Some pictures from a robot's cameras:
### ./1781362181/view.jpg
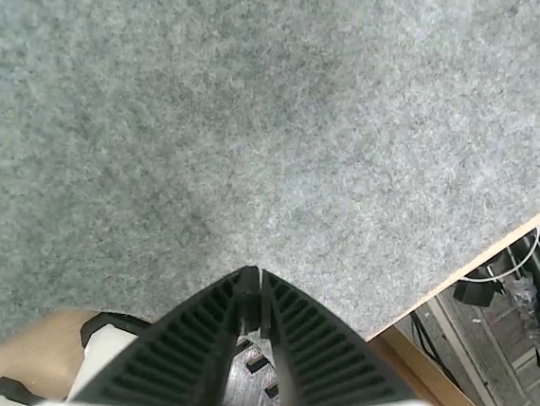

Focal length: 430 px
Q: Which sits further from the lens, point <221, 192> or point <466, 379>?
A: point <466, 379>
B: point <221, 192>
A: A: point <466, 379>
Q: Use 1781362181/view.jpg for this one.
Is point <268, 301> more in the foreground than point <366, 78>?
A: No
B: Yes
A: B: Yes
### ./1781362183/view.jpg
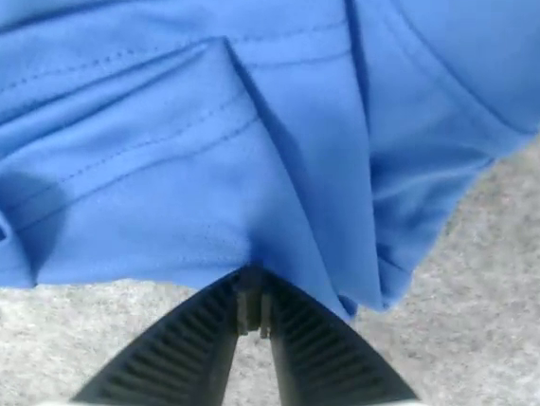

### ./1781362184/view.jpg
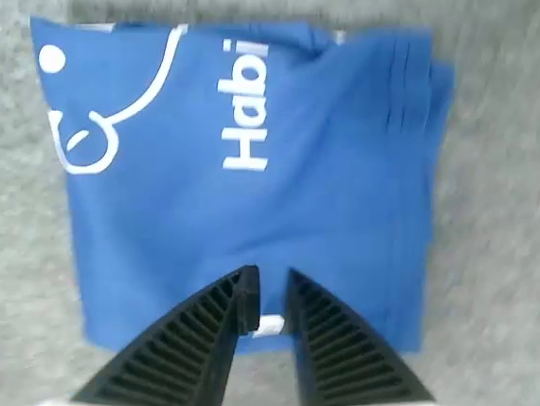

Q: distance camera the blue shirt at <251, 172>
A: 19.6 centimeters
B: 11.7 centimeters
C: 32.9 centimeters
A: A: 19.6 centimeters
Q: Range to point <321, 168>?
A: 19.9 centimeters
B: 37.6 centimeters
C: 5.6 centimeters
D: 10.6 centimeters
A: A: 19.9 centimeters
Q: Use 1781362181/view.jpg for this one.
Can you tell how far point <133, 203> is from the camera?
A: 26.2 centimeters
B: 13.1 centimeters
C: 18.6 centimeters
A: C: 18.6 centimeters
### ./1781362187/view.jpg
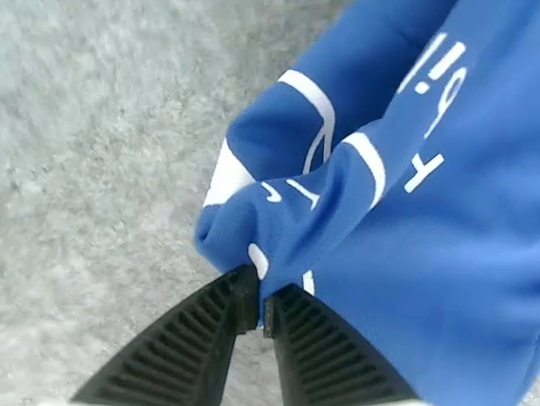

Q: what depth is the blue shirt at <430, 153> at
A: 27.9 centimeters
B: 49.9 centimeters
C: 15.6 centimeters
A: C: 15.6 centimeters
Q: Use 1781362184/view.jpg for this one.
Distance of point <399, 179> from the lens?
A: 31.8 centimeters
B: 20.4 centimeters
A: B: 20.4 centimeters
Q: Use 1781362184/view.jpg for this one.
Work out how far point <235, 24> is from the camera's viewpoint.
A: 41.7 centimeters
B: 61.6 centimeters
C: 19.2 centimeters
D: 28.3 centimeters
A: C: 19.2 centimeters
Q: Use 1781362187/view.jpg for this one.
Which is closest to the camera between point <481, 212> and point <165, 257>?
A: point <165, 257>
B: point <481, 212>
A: B: point <481, 212>
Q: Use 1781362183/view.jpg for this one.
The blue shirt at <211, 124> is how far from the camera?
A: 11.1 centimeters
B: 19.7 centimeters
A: A: 11.1 centimeters
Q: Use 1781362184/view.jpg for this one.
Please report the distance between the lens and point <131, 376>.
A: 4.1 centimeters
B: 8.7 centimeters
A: B: 8.7 centimeters
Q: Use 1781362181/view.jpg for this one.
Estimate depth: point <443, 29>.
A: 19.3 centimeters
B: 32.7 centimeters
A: A: 19.3 centimeters
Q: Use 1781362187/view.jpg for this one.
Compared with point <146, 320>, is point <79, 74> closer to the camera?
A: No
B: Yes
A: B: Yes
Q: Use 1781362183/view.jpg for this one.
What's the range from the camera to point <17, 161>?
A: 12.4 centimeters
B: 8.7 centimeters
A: A: 12.4 centimeters
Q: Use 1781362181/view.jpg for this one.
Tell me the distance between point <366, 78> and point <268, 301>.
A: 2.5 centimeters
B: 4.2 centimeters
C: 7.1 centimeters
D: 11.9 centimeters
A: D: 11.9 centimeters
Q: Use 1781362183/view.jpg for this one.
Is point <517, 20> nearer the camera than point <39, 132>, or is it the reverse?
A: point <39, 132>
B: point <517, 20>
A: B: point <517, 20>
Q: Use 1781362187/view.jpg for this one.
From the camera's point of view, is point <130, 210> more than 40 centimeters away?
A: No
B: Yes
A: A: No
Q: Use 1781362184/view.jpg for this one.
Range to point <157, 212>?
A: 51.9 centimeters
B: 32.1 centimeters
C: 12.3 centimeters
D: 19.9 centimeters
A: D: 19.9 centimeters
